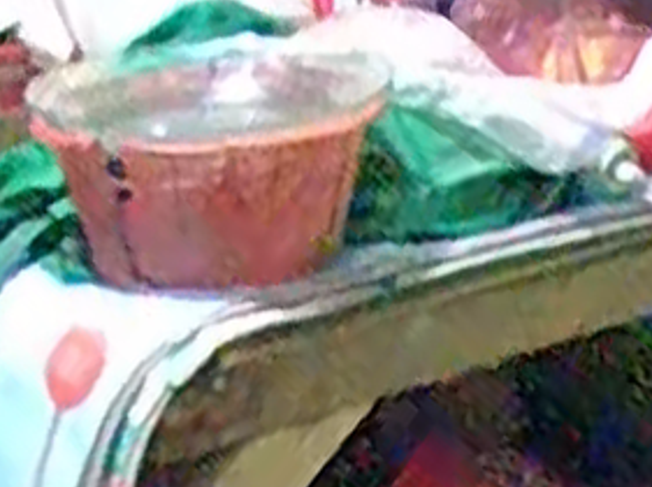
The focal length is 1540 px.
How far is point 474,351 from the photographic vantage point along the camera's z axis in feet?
3.155

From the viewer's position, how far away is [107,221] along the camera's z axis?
2.809 ft

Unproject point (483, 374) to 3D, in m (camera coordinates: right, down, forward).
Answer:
(0.099, 0.082, 0.977)

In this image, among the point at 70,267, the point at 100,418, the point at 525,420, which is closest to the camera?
the point at 100,418

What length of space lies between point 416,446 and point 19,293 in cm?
26.8

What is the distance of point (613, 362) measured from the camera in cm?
104.4

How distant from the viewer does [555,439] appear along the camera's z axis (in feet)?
3.448

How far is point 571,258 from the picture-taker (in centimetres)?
96.8

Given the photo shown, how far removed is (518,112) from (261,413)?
0.851 ft

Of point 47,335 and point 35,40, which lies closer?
point 47,335

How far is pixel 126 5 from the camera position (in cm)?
114.5

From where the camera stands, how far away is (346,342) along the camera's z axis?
2.898 feet

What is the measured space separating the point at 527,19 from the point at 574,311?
0.305m

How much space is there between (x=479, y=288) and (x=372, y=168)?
9.7 centimetres

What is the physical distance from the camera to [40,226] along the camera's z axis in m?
0.946

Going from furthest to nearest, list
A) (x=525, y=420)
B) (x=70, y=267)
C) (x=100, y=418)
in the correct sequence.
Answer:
(x=525, y=420)
(x=70, y=267)
(x=100, y=418)

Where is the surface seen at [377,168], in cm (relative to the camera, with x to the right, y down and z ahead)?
(3.1, -4.5, 92.7)

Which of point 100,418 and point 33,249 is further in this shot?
point 33,249

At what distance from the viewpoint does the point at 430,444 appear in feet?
3.207

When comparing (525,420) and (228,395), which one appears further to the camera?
(525,420)

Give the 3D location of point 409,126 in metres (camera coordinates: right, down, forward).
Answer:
(0.051, -0.071, 0.937)

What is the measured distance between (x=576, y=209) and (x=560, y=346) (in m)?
0.096

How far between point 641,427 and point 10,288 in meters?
0.460
